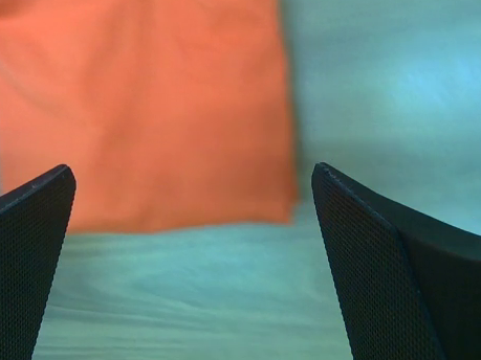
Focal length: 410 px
Prompt: Need the left-right offset of the fabric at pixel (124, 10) wrt the fingertips.
A: left: 5 cm
B: right: 5 cm
Response: A: left: 5 cm

Prompt: Tell me whether the jaws would still fall short of the fabric once pushed 21 cm along their axis.
A: Yes
B: No
Response: B: No

